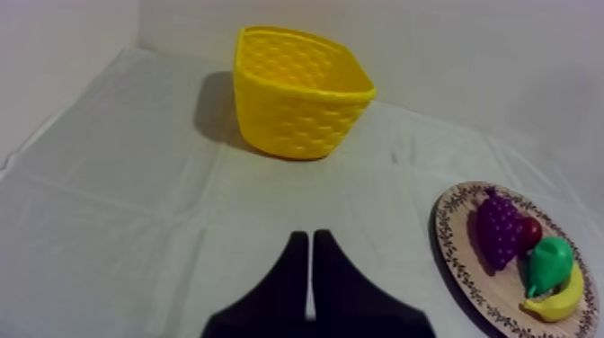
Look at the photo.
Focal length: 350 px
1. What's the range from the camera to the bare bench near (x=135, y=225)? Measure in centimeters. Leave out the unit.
32.7
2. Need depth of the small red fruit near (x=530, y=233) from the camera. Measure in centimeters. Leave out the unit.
41.5
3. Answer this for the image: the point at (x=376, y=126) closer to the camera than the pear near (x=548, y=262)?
no
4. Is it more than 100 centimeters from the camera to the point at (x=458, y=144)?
no
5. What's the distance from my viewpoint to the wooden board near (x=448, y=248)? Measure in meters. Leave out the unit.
0.396
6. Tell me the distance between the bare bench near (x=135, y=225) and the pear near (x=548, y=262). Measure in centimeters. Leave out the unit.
50.4
